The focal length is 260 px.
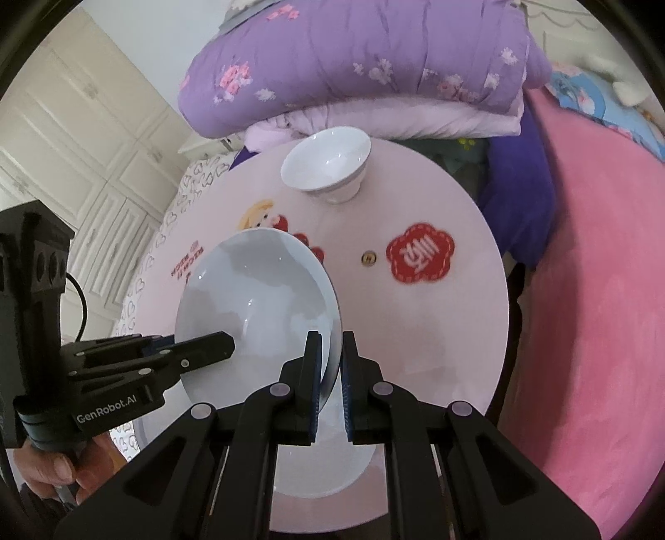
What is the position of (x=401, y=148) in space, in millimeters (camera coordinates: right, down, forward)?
(107, -180, 330)

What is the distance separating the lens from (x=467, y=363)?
194mm

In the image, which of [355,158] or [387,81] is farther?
[387,81]

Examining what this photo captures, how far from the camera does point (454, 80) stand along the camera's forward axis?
0.332 metres

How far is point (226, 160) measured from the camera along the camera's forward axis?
1254 mm

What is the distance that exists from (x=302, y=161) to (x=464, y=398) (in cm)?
32.9

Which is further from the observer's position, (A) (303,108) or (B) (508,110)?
(A) (303,108)

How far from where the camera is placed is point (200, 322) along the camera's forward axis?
0.501ft

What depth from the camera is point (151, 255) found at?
50.12 inches

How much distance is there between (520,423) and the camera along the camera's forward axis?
14.01 inches

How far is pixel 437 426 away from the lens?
0.063 m

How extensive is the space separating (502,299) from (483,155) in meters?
0.590

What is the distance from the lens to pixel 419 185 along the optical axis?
0.292m

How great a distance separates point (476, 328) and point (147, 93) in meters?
2.327

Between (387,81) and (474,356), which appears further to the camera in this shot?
(387,81)

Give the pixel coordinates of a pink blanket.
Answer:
[603,312]

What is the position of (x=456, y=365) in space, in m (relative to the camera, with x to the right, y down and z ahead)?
(0.115, 0.082, 0.197)

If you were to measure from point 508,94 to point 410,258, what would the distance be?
16.05 inches
